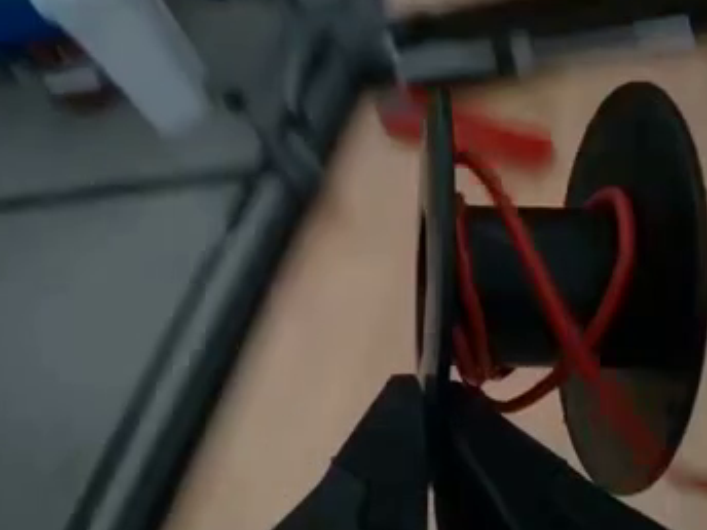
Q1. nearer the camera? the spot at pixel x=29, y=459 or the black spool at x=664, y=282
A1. black spool at x=664, y=282

